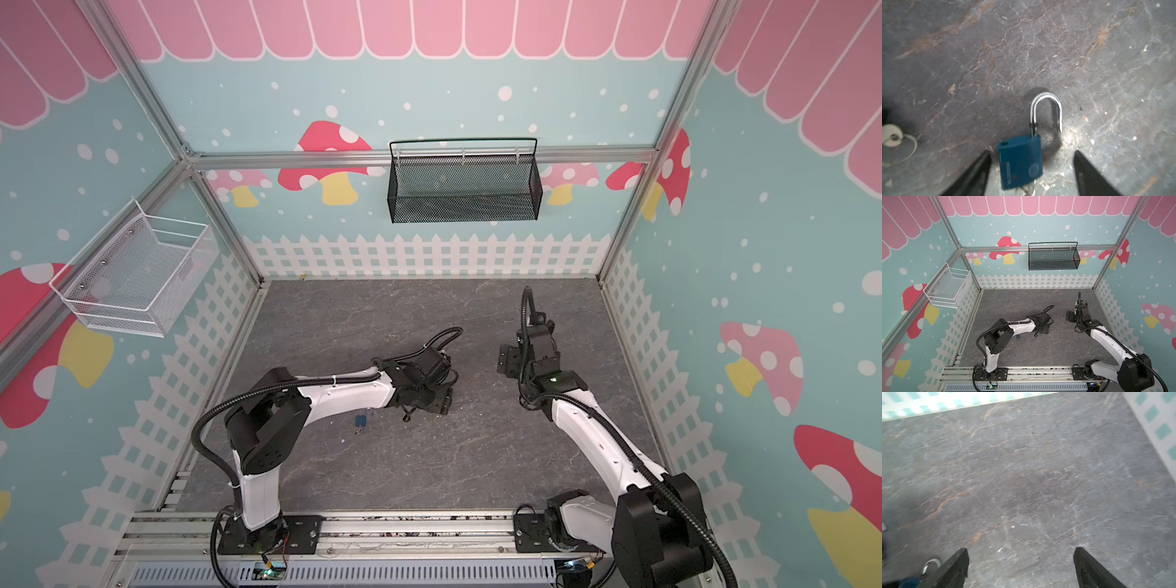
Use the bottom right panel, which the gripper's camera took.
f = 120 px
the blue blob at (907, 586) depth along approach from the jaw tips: 5.8 centimetres
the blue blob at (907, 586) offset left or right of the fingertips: left by 20.6 centimetres
